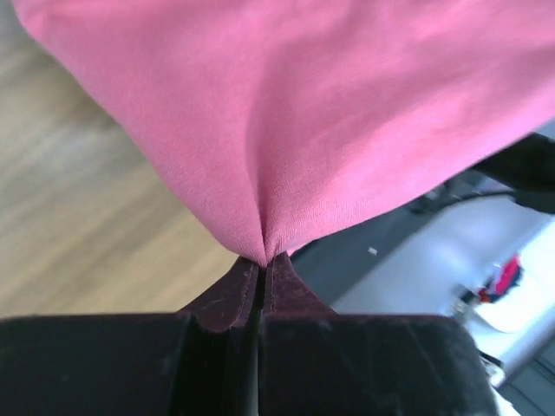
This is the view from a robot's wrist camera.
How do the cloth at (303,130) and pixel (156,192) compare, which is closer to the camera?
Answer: the cloth at (303,130)
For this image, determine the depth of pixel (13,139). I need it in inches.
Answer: roughly 6.2 in
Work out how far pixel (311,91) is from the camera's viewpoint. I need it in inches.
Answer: roughly 6.1 in
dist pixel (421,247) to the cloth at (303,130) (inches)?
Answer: roughly 15.9 in
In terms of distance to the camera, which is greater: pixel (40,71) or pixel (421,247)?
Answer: pixel (421,247)
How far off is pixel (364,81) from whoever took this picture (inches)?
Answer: roughly 6.3 in
